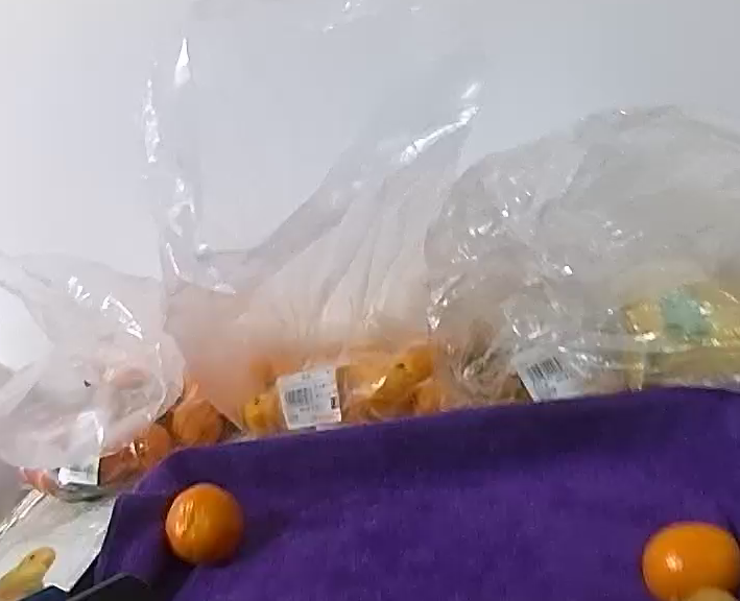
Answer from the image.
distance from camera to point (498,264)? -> About 32.0 cm
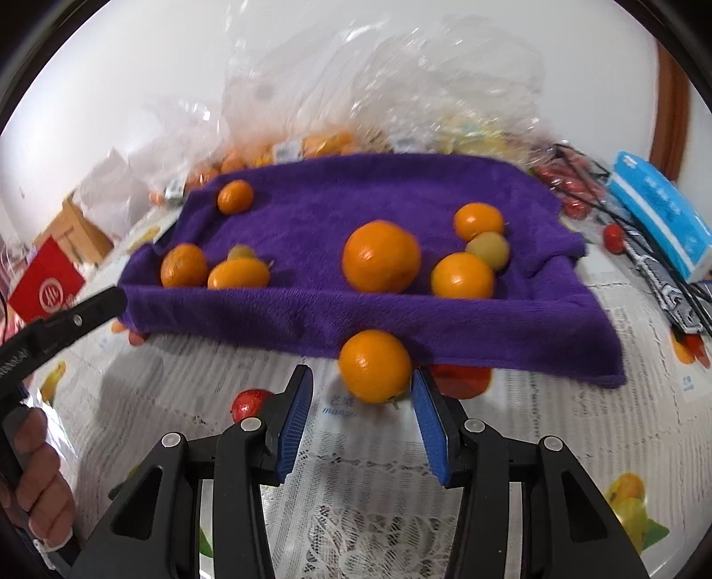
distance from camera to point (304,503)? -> About 9.5 cm
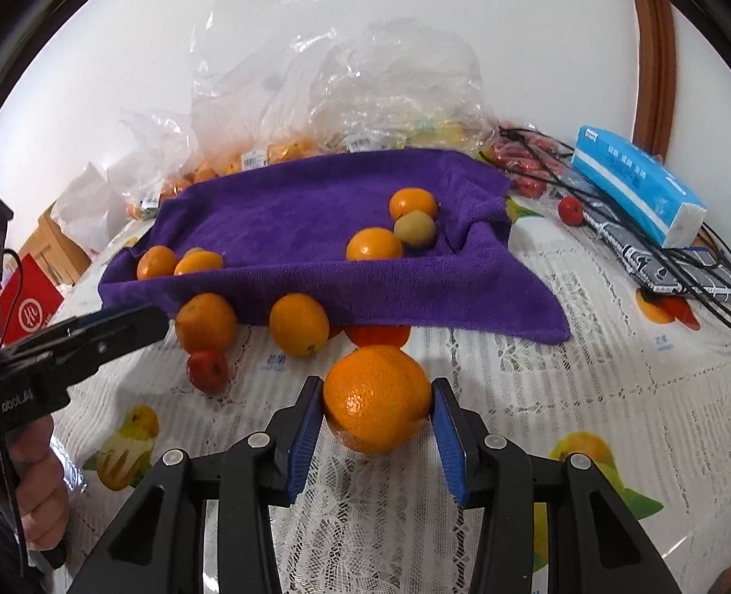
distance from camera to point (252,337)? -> About 17.4 cm
